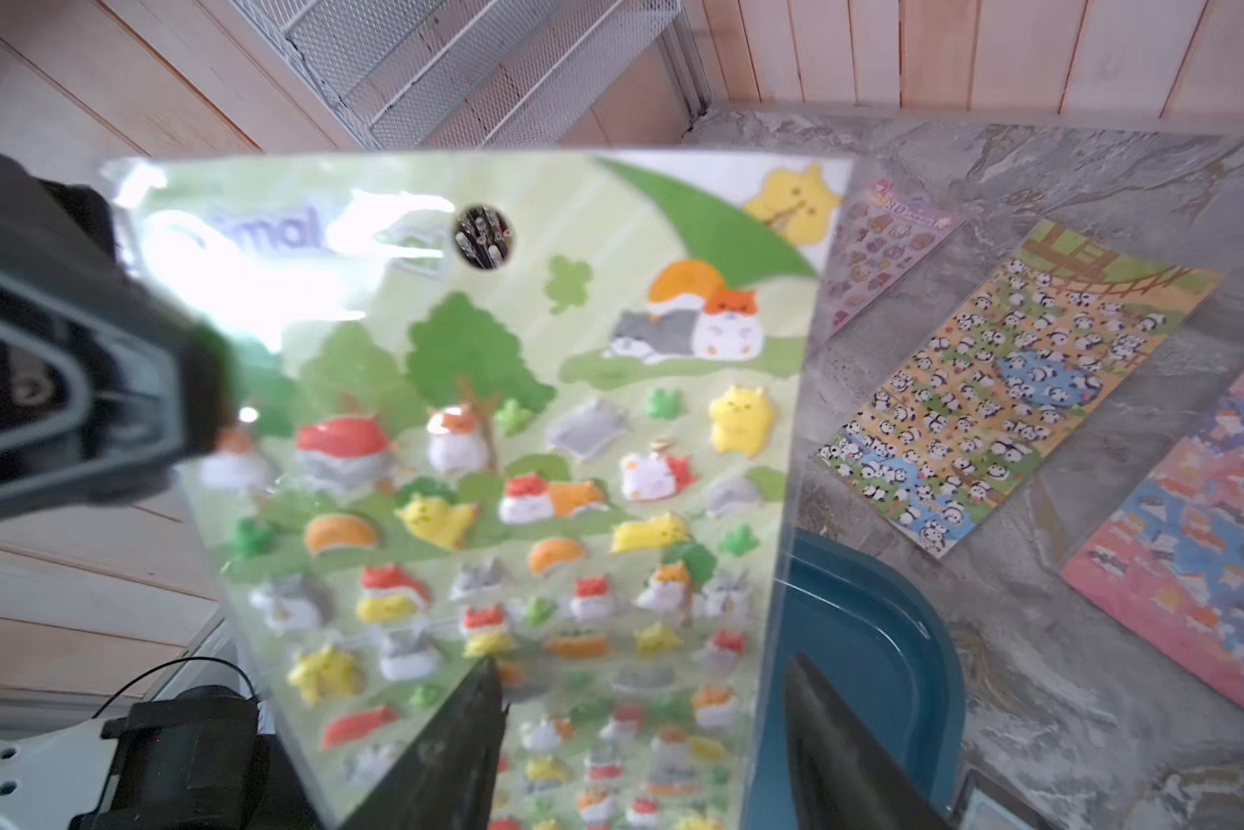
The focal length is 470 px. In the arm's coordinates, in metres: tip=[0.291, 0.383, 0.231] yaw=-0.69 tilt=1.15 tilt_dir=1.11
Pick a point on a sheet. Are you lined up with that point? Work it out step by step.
Sheet: at (524, 438)
Going straight down, the gripper lands at: (648, 682)
Gap right in the picture ≈ 0.004 m
Gap up in the picture ≈ 0.024 m
Picture right, in the arm's axes = (cos(yaw), sin(yaw)) = (cos(-0.69), sin(-0.69)) = (0.771, -0.637)
Picture up, in the arm's axes = (-sin(yaw), cos(yaw)) = (0.637, 0.771)
Move = gap right × picture right + gap up × picture up = 0.004 × (0.771, -0.637) + 0.024 × (0.637, 0.771) = (0.018, 0.016) m
Goal = tip + move = (0.291, 0.383) + (0.018, 0.016) = (0.309, 0.399) m
Distance to move = √(0.018² + 0.016²) = 0.024 m
Lined up (within 0.02 m)? 0.024 ≥ 0.02, so no
